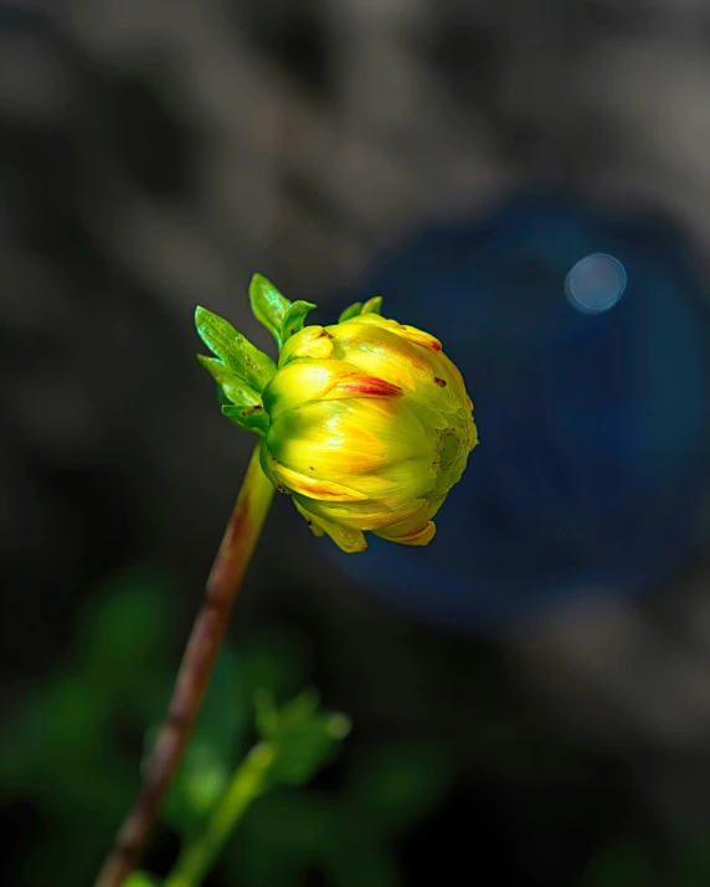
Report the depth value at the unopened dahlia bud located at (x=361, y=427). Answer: 0.189 m.
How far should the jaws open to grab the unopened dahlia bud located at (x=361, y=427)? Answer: 0.028 m.
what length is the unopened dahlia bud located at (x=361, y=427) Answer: 0.040 m.
